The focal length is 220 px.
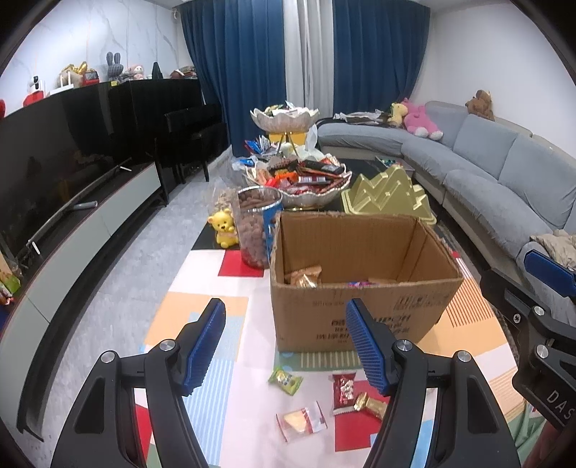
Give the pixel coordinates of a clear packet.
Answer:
[300, 425]

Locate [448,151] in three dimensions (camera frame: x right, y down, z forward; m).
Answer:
(1.393, -0.793, 1.385)

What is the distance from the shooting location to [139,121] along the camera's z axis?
4.065 ft

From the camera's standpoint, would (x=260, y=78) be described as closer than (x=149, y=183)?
No

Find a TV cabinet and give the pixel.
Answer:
[72, 234]

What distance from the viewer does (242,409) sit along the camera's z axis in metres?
0.233

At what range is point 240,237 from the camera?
416 mm

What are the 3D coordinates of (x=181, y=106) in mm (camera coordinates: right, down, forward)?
(-1090, -1448, 1809)

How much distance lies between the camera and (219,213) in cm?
48.2

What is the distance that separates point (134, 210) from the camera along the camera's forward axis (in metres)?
1.207

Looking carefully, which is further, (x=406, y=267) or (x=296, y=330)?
(x=406, y=267)

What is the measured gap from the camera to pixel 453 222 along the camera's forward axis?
1.186 metres

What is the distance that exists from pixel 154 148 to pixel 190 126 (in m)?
0.408

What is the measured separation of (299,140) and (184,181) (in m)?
1.400

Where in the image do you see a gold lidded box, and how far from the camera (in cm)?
(388,196), 38.9 cm

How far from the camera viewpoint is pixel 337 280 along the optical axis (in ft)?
1.304

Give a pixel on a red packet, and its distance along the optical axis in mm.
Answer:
(343, 389), 236 mm

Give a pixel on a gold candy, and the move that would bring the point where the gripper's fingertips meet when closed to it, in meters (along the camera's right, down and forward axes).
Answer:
(371,404), offset (0.111, 0.171, 0.085)

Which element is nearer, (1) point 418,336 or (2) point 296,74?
(1) point 418,336

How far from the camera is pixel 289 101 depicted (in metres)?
2.131

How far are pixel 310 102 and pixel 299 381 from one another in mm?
2596

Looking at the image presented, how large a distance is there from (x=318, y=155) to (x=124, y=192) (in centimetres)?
116.1

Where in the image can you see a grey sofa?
(503,187)
